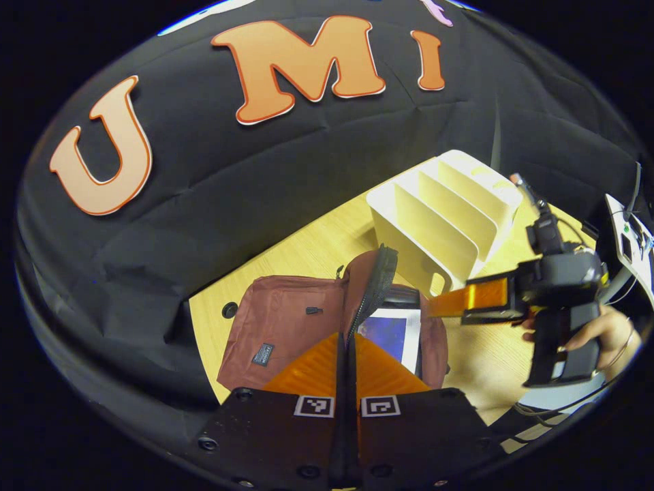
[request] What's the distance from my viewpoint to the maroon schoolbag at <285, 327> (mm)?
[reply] 384 mm.
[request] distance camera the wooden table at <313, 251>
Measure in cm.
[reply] 63.0 cm.
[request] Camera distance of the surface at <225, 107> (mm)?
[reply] 306 mm.
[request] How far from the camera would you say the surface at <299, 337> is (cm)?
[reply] 36.7 cm.
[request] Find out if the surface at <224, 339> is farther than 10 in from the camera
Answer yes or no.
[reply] Yes.
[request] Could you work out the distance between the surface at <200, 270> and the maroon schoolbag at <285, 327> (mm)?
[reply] 359 mm.
